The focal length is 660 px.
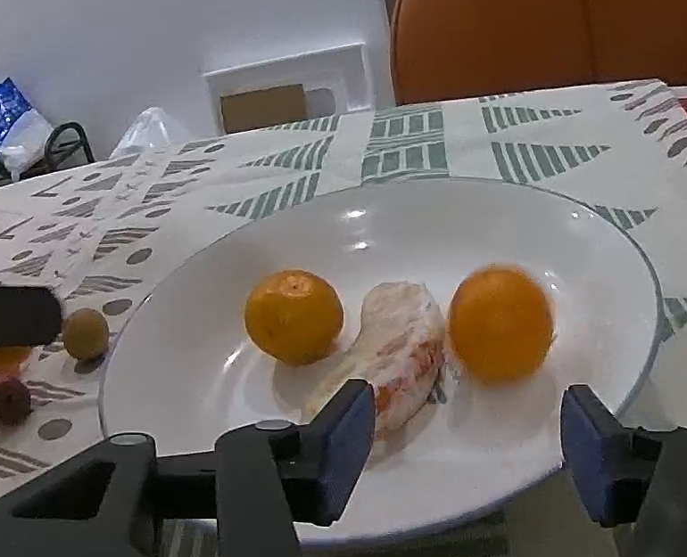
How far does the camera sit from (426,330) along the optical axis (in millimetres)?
245

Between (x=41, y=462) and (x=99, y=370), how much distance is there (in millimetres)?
63

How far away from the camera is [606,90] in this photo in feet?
1.59

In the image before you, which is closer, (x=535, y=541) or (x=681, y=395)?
(x=535, y=541)

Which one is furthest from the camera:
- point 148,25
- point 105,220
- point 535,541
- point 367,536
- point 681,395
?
point 148,25

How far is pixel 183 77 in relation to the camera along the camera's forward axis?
1.84 meters

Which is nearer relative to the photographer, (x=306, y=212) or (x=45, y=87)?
(x=306, y=212)

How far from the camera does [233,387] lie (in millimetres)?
274

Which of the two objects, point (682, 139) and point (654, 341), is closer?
point (654, 341)

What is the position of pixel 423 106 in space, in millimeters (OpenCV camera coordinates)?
(64, -142, 534)

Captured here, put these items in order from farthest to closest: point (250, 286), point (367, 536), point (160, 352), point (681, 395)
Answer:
1. point (250, 286)
2. point (160, 352)
3. point (681, 395)
4. point (367, 536)

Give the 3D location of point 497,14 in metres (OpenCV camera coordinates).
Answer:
(0.170, -0.304, 0.708)

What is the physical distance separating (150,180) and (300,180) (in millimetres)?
160

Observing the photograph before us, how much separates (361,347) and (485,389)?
50 mm

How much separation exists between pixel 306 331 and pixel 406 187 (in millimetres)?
96

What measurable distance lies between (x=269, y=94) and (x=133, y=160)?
1.25m

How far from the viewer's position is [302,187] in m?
0.44

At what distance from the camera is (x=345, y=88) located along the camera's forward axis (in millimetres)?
1757

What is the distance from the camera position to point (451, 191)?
1.009 ft

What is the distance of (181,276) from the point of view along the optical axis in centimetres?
30.0

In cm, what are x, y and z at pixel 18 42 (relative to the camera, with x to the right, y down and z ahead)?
(-107.1, -71.8, 185.5)

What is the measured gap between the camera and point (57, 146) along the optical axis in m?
1.93

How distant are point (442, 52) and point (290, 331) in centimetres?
52.2
